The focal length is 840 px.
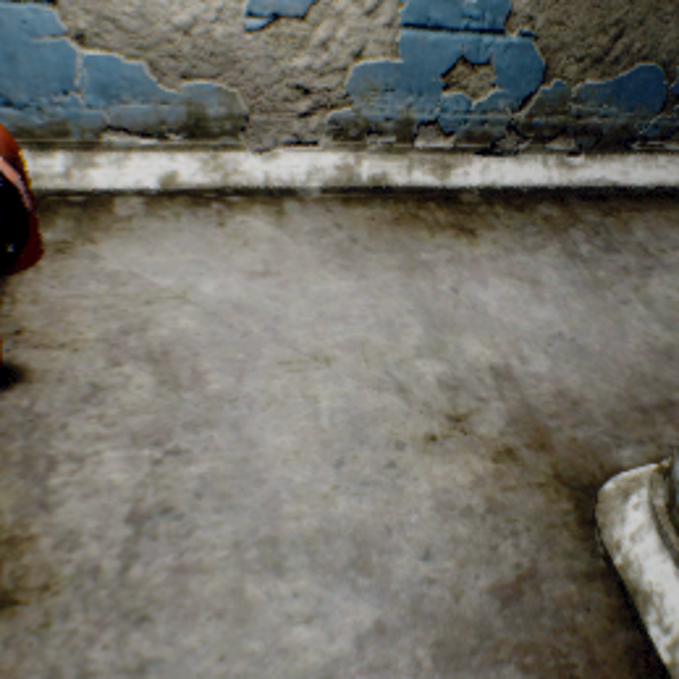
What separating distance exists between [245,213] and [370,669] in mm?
1777

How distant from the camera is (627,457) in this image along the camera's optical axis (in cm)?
217

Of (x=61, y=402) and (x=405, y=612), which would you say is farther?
(x=61, y=402)

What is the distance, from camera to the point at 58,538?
194 centimetres

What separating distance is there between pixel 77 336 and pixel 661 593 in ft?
5.47

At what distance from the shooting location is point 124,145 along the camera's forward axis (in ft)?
9.97

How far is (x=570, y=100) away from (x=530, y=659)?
2.24 meters

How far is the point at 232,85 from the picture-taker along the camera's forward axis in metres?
2.97

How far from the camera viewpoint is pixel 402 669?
1.70m

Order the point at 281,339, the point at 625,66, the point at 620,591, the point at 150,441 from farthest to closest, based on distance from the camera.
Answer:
the point at 625,66 → the point at 281,339 → the point at 150,441 → the point at 620,591

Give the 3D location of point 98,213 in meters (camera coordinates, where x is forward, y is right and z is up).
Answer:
(2.98, -0.78, 0.43)

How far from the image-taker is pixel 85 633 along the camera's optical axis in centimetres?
176

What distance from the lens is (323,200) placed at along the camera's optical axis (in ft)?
10.3

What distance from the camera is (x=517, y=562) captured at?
74.8 inches

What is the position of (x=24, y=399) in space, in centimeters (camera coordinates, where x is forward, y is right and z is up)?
(227, -76, -14)

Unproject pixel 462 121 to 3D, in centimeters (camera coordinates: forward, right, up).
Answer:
(317, 49, 84)

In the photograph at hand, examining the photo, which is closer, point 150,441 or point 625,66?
point 150,441

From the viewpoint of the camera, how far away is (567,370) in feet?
8.01

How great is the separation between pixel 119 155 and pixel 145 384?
42.2 inches

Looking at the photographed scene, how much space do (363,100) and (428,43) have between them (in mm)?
317

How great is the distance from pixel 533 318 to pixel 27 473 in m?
1.48

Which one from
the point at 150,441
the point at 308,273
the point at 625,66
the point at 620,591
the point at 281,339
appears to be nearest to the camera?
the point at 620,591

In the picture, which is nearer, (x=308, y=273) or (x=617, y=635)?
(x=617, y=635)
